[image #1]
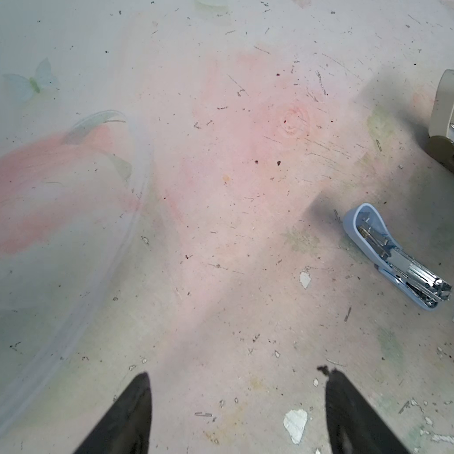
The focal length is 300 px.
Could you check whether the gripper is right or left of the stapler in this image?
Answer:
Left.
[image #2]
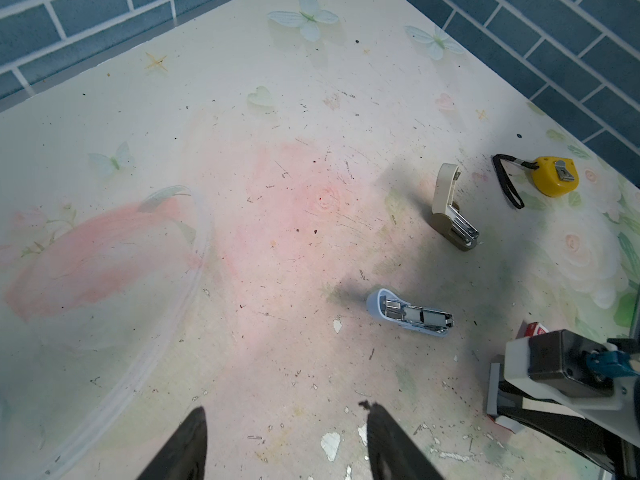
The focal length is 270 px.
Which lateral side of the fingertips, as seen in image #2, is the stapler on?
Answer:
Right.
